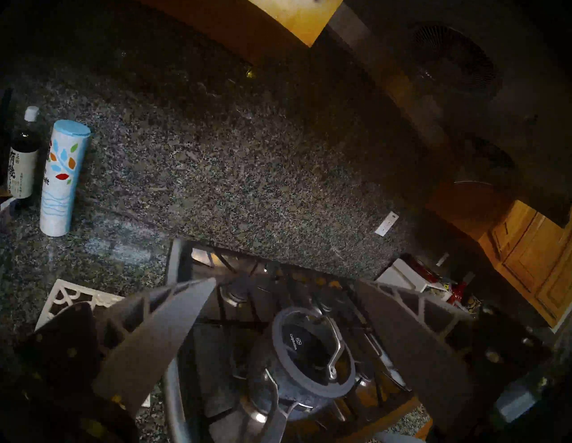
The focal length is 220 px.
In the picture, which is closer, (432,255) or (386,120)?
(386,120)

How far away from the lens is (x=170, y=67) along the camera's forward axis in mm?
382

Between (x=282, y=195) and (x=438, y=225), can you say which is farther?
(x=438, y=225)

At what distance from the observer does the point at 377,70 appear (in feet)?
1.547

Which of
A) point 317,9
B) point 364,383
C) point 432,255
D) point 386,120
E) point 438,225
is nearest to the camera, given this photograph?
point 317,9

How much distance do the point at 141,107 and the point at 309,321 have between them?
53.3 cm

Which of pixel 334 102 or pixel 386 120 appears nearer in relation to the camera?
pixel 334 102

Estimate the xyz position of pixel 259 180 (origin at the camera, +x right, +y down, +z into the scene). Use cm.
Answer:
(-6.9, -11.4, 59.1)

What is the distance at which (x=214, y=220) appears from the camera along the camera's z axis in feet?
1.990

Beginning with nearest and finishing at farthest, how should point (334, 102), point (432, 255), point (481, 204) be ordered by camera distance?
point (334, 102) → point (481, 204) → point (432, 255)

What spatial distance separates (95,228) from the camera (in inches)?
16.37

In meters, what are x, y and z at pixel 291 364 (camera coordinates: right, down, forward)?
(0.008, 0.180, 0.260)

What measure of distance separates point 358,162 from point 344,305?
0.470m

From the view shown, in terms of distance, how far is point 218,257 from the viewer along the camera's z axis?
21.30 inches

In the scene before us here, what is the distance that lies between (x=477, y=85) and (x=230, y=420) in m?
0.715

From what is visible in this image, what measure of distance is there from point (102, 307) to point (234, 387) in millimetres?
235

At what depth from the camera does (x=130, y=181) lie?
47.0 centimetres

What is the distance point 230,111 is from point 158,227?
0.349 meters

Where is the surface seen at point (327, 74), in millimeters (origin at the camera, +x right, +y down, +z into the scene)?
(103, -364, 496)

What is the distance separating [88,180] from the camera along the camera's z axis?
1.402ft

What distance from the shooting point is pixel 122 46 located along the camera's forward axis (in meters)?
0.322

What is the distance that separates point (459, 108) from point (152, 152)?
0.742 metres

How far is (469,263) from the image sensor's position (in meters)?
1.659
